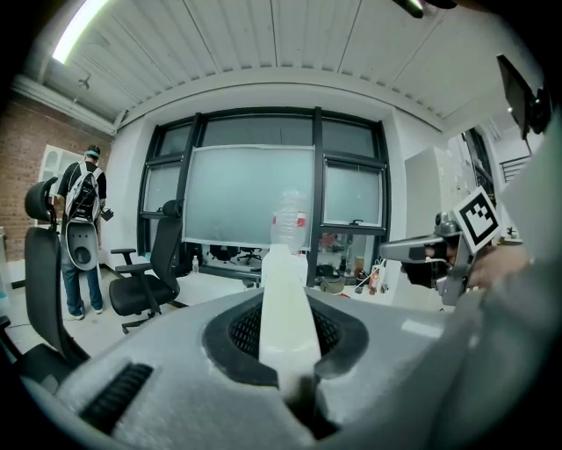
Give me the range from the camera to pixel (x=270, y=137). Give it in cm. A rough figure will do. 155 centimetres
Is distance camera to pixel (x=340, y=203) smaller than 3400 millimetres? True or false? true
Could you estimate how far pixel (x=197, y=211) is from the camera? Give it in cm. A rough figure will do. 154 centimetres
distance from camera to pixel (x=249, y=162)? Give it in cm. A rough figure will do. 151 centimetres
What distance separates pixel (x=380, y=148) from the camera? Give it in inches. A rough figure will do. 57 inches
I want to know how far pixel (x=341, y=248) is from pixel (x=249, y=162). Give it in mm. 1544 millimetres
